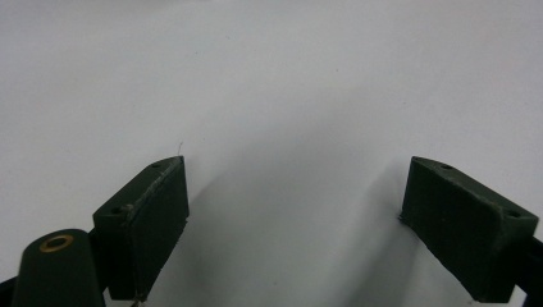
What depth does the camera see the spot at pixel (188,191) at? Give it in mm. I'd estimate 115 millimetres.
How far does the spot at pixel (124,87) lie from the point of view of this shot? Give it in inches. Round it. It's roughly 5 inches from the lens.
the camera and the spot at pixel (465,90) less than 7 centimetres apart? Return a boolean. false
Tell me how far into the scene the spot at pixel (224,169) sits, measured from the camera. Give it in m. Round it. 0.12 metres, roughly.
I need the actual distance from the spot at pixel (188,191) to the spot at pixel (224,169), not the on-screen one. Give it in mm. My estimate is 17 millimetres.
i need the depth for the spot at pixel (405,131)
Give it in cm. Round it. 13 centimetres from the camera.
